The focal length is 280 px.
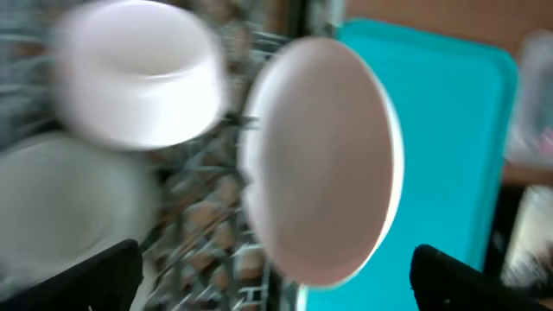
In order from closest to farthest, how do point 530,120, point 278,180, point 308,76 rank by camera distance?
point 308,76, point 278,180, point 530,120

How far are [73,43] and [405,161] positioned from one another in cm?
37.4

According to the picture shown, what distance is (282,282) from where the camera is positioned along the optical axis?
0.282 metres

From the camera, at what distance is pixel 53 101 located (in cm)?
24.9

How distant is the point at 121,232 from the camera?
199 millimetres

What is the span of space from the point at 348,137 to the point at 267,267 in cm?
21.0

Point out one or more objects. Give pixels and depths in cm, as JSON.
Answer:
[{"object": "plate", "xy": [324, 160], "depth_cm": 22.0}]

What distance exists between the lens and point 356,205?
179mm

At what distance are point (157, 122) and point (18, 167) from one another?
9.6 centimetres

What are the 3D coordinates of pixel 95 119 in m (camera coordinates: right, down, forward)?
(-0.120, -0.024, 0.183)

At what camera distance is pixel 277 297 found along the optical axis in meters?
0.302

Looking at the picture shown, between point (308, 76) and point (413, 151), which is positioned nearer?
point (308, 76)

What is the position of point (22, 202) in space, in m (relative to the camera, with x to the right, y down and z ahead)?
(-0.166, 0.030, 0.181)

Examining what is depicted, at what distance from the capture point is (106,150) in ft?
0.660

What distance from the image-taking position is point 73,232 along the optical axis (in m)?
0.187

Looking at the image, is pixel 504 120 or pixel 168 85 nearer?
pixel 168 85

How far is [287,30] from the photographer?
0.987 feet

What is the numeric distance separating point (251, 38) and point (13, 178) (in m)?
0.229
